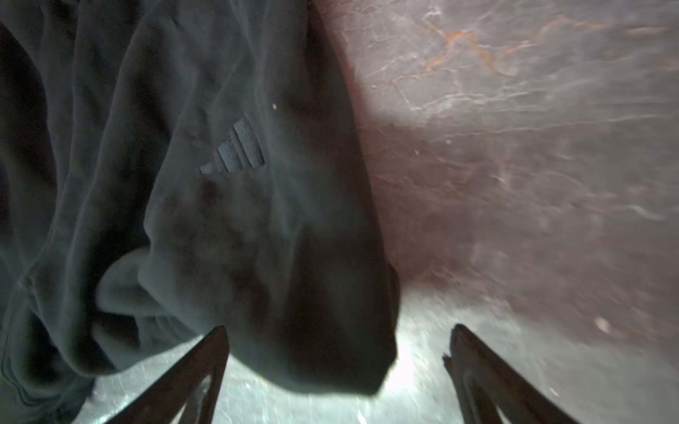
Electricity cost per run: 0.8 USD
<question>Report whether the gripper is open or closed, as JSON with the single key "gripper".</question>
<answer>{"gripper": "open"}</answer>
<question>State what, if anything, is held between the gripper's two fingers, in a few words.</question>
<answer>Nothing is gripped</answer>
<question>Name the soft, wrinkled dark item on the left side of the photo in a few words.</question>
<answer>A dark piece of fabric, possibly clothing</answer>
<question>Would the small logo near (235,150) be more than 300 millimetres from the camera in this shot? (yes/no)</question>
<answer>No</answer>
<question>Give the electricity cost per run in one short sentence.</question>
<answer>The electricity cost per run is 0.8 USD.</answer>
